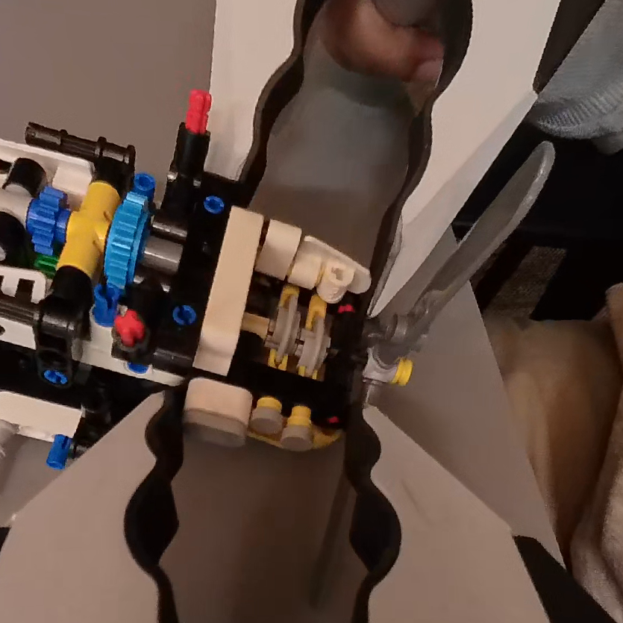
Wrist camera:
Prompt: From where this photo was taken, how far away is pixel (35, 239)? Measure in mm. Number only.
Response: 132

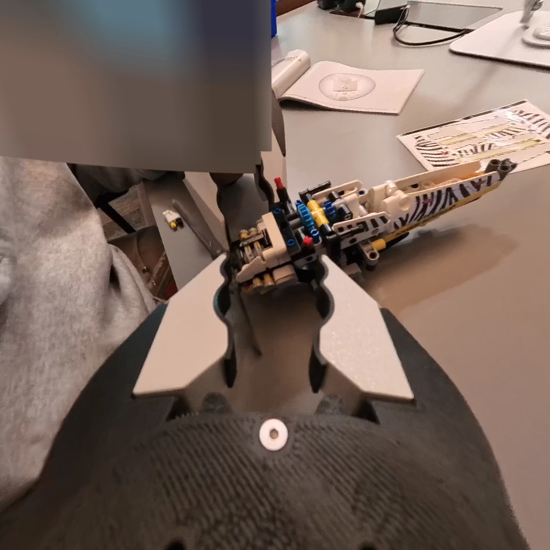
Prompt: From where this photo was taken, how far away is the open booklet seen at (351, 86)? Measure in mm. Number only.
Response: 360

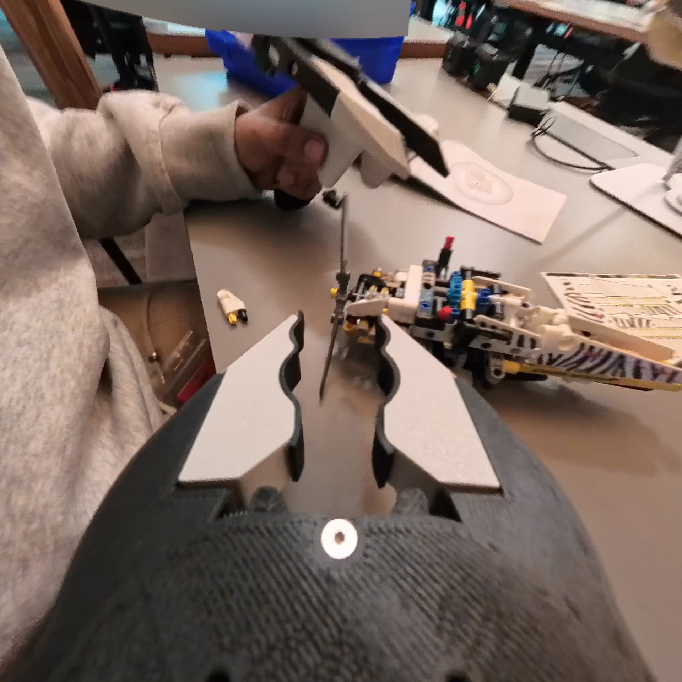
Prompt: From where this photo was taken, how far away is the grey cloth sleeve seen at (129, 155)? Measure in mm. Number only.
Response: 242

